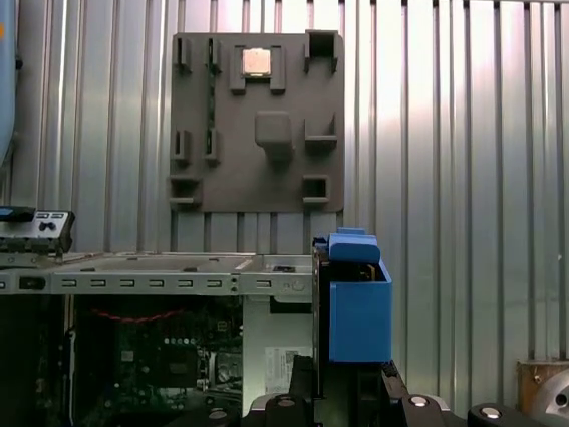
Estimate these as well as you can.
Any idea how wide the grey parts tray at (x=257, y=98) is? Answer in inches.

roughly 8.1 in

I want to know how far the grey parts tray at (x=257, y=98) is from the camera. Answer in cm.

roughly 47.4 cm

